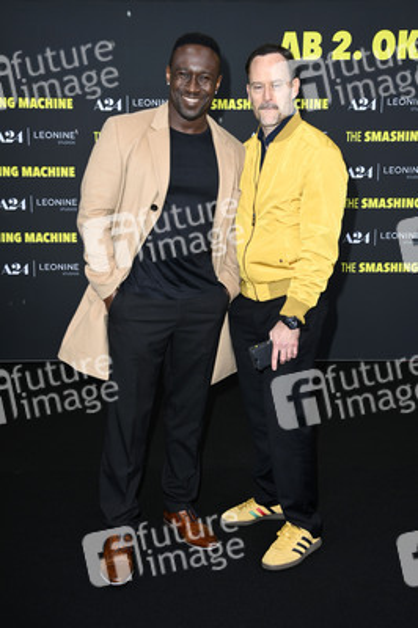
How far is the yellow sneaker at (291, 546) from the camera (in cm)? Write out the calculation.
Edge pixels: (296, 525), (269, 570)
Real span across the view ≈ 19.1 cm
Span in pixels = sqrt((296 - 269)^2 + (570 - 525)^2) = 52 px
Focal length ≈ 790 px
Depth = focal length * real span / span in pixels = 790 * 19.1 / 52 = 290.2 cm
